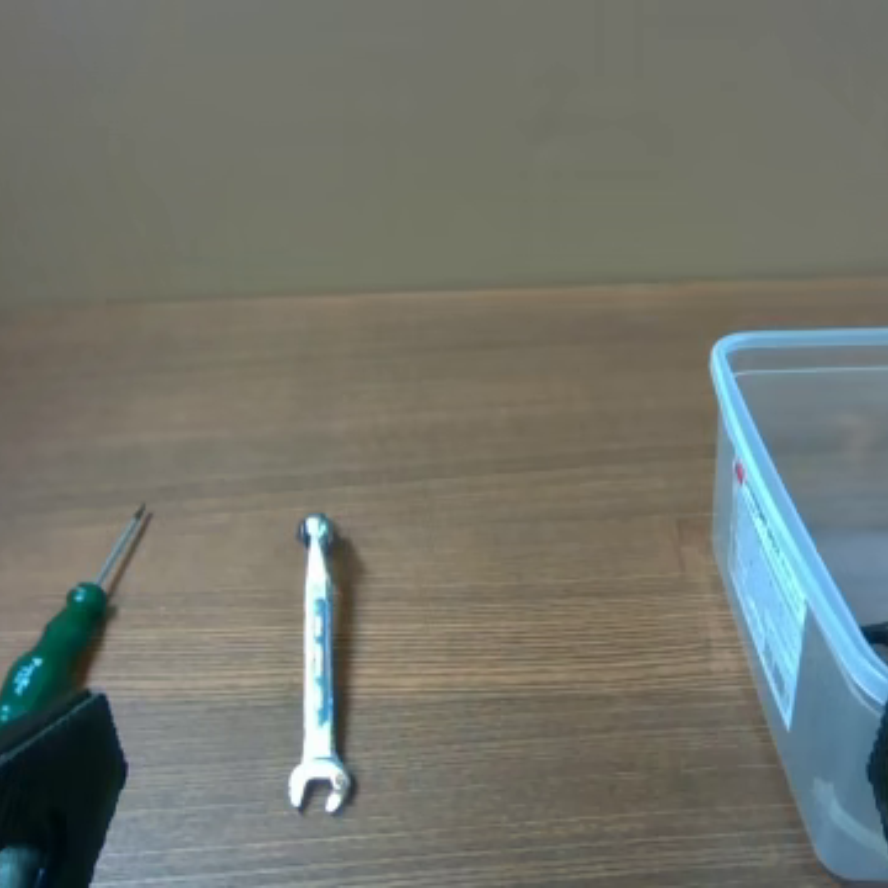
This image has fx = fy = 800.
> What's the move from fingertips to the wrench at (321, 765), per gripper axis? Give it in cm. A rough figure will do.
Left by 6 cm, then down by 14 cm, then forward by 12 cm.
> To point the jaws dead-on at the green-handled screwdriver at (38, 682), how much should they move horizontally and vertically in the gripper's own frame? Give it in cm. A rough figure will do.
Left by 17 cm, then down by 14 cm.
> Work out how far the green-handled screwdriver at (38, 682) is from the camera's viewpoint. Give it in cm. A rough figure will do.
29 cm.
